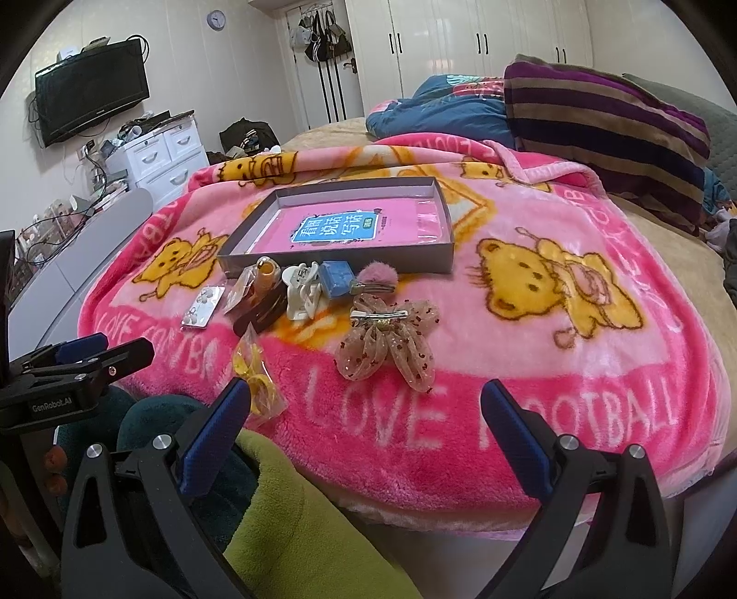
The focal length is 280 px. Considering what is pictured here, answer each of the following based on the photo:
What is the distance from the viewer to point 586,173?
44.6 centimetres

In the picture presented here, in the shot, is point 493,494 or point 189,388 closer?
point 493,494

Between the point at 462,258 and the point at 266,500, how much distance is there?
0.324 meters

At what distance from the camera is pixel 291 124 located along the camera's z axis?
2.848 meters

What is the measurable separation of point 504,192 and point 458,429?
0.440m

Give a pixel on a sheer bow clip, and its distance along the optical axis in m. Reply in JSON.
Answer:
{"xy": [389, 348], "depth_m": 0.217}

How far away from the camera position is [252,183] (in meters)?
0.597

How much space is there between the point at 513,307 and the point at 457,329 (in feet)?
0.220

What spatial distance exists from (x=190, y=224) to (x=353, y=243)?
16.11 inches

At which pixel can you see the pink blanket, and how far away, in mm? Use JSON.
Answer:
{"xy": [576, 406], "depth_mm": 173}

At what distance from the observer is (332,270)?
292mm

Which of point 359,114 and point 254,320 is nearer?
point 254,320

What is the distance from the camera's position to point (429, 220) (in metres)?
0.400

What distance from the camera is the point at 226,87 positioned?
5.509 ft

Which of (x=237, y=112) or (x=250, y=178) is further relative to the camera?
(x=237, y=112)

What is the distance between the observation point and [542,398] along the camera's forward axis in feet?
0.614

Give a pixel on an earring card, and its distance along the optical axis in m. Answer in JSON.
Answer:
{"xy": [203, 308], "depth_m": 0.303}

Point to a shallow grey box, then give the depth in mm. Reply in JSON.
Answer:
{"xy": [449, 221], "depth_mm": 331}

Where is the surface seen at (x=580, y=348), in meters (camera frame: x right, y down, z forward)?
(0.199, 0.041, 0.207)

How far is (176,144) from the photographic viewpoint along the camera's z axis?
44.47 inches

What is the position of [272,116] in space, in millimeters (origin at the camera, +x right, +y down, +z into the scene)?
(-1025, -2035, 2443)
